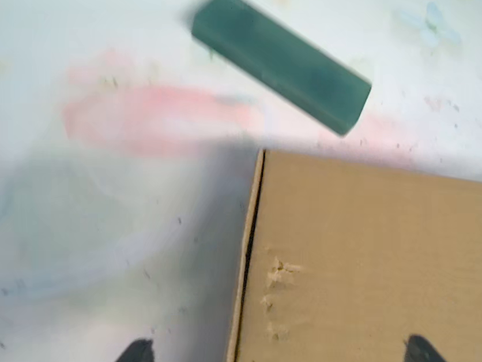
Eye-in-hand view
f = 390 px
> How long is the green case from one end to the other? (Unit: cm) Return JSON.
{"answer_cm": 19.7}
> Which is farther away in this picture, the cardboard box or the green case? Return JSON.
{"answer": "green case"}
